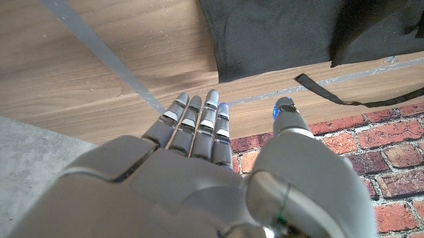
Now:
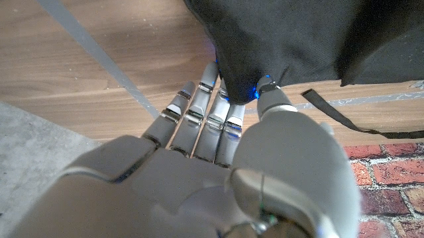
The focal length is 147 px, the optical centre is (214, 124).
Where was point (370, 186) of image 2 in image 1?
[356, 151]
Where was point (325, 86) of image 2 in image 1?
[314, 69]
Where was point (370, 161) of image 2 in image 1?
[354, 130]
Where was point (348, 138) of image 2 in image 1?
[335, 112]
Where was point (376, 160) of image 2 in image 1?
[360, 129]
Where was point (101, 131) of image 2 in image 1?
[109, 137]
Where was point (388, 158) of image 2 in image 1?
[370, 125]
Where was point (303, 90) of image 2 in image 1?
[295, 75]
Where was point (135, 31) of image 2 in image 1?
[152, 42]
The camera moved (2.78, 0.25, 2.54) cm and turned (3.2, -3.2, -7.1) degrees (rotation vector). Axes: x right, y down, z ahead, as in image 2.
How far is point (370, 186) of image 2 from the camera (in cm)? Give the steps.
In image 1: (356, 151)
Lens distortion: small, but non-square pixels can throw off triangulation
Depth by eye ~ 41.9 cm
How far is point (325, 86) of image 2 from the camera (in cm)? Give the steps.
In image 1: (314, 69)
Lens distortion: small, but non-square pixels can throw off triangulation
Depth by eye ~ 21.4 cm
